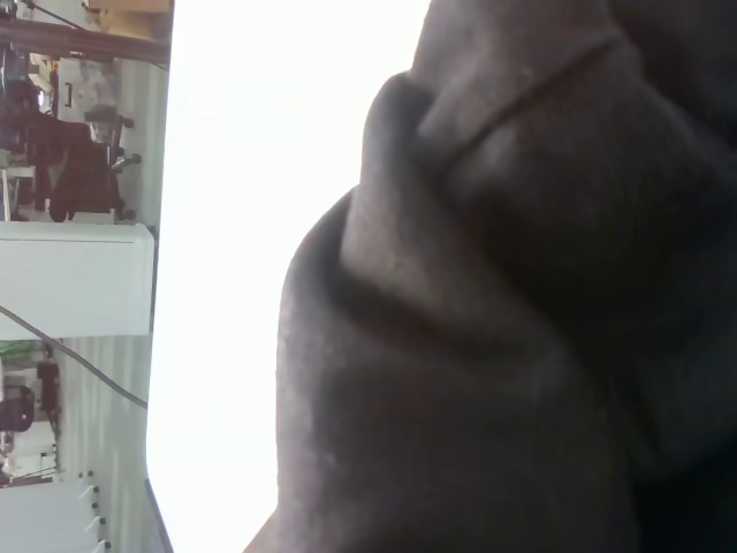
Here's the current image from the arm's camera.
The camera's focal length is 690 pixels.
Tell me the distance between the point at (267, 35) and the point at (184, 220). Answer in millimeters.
183mm

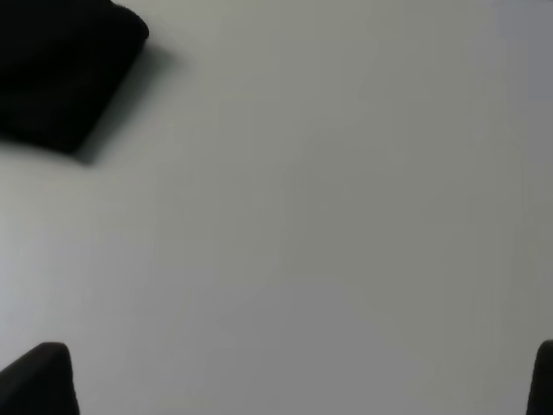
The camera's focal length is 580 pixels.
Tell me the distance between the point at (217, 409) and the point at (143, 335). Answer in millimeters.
70mm

